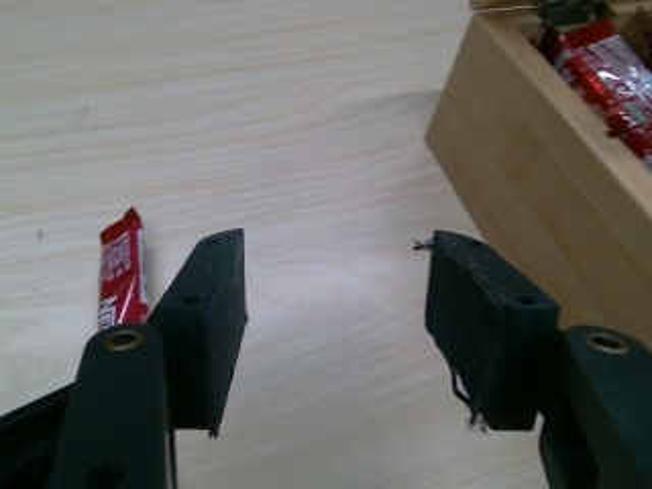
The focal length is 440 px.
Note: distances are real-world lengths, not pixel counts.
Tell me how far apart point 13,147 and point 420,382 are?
9.14 inches

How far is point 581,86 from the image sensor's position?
18.2 centimetres

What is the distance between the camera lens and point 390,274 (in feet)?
0.67

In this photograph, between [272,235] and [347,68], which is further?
[347,68]

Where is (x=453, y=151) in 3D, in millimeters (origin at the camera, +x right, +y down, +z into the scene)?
(64, -47, 229)

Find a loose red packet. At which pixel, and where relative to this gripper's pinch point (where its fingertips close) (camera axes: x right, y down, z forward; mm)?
(123, 280), offset (-86, 8, 61)

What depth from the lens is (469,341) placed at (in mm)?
85

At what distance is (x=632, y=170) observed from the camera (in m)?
0.15

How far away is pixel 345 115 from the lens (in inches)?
10.25

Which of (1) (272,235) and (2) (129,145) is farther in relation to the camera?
(2) (129,145)

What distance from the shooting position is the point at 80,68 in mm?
261

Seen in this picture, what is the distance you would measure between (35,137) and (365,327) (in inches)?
7.86

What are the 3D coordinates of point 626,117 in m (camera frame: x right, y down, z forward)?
(0.111, -0.047, 0.169)

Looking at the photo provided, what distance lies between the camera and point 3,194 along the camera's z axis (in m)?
0.20

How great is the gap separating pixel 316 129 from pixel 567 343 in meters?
0.20

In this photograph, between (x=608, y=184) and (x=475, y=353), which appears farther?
(x=608, y=184)

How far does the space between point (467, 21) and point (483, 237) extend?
200 millimetres

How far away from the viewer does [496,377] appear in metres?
0.08
